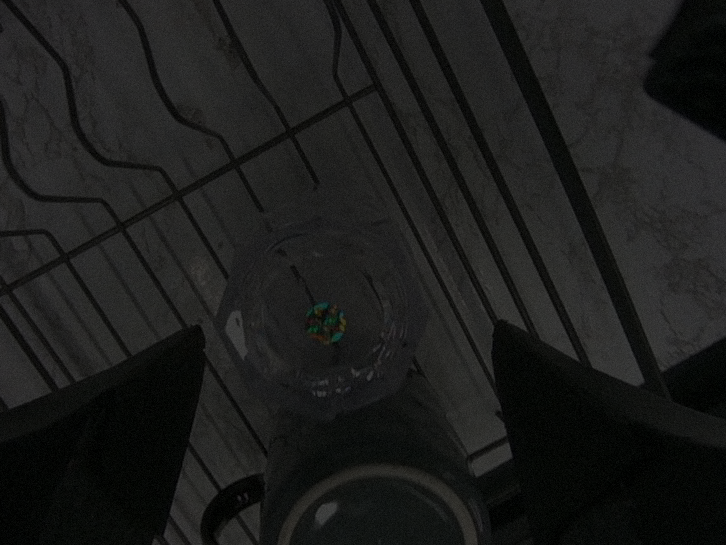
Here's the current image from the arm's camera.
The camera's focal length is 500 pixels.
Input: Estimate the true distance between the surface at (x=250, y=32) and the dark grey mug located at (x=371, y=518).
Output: 223mm
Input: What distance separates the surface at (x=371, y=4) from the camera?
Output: 247mm
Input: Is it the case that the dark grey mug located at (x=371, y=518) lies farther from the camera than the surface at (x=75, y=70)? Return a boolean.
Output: false
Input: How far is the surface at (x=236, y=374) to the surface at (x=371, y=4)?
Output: 203mm
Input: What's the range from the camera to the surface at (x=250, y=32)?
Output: 244mm
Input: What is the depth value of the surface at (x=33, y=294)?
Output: 253mm
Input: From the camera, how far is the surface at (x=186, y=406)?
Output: 132mm
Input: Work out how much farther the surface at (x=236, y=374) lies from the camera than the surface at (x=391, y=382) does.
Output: 110mm
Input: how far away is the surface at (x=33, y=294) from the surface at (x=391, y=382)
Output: 203mm
